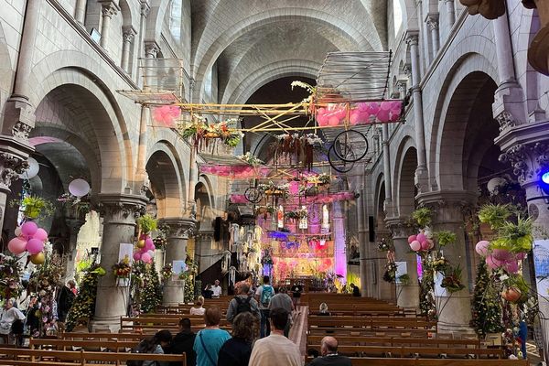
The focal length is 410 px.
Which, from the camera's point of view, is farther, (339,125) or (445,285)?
(339,125)

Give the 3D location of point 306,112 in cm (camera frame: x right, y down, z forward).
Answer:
(93, -209, 1201)

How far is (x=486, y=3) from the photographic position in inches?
111

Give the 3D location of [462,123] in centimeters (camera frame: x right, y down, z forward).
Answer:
(484, -154, 1046)

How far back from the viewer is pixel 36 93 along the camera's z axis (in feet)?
26.2

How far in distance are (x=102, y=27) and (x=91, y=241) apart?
13289 millimetres

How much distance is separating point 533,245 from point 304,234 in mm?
31921

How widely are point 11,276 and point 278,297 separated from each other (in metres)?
4.51

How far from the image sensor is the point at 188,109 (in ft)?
42.9

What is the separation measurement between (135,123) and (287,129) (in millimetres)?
4810

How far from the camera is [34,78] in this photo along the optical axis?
7.91 m

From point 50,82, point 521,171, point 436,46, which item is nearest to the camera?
point 521,171

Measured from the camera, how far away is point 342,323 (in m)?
9.82

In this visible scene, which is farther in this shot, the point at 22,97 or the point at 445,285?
the point at 445,285

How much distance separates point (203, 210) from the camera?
23.5 meters

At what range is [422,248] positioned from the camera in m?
10.4

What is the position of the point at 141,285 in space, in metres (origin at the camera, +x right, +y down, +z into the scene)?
(-4.12, 3.19, 12.59)

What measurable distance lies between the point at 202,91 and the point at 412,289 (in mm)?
13453

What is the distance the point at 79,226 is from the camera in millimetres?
19328

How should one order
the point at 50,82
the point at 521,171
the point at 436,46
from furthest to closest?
the point at 436,46 > the point at 50,82 > the point at 521,171

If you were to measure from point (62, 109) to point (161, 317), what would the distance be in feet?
23.5

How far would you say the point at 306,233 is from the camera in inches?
1490

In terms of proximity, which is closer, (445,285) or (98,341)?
(98,341)
